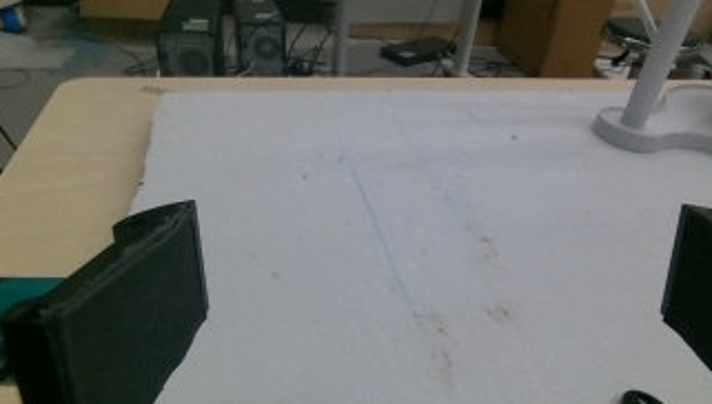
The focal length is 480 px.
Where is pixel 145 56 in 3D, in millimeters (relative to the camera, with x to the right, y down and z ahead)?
(-923, -640, 2162)

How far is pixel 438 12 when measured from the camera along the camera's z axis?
1.99 m

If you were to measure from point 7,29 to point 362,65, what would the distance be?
5.233 feet

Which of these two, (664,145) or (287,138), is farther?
(664,145)

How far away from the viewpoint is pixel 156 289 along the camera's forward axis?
0.246 ft

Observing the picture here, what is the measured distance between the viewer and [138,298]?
0.230ft

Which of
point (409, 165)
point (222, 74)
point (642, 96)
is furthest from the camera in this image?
point (222, 74)

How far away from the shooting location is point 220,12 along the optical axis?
160.2 centimetres

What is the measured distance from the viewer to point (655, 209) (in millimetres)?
318

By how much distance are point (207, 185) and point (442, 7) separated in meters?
1.92

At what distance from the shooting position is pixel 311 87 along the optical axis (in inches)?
18.28

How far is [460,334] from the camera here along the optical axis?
0.726 ft

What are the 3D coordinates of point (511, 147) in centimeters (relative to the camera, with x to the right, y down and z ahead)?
(12.3, -4.3, 37.3)

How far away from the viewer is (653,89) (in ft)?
1.23

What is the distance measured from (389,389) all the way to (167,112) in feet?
0.92

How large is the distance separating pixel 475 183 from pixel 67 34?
8.341 feet

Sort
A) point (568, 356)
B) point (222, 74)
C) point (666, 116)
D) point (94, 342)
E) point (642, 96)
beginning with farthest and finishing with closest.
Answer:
point (222, 74), point (666, 116), point (642, 96), point (568, 356), point (94, 342)

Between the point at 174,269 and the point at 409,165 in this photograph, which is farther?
the point at 409,165

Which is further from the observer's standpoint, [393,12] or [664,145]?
[393,12]

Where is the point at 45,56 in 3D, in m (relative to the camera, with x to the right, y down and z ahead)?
(-1.285, -0.604, 2.061)

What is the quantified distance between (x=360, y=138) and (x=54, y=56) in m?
2.19

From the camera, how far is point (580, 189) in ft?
1.09

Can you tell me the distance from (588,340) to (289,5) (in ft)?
9.04
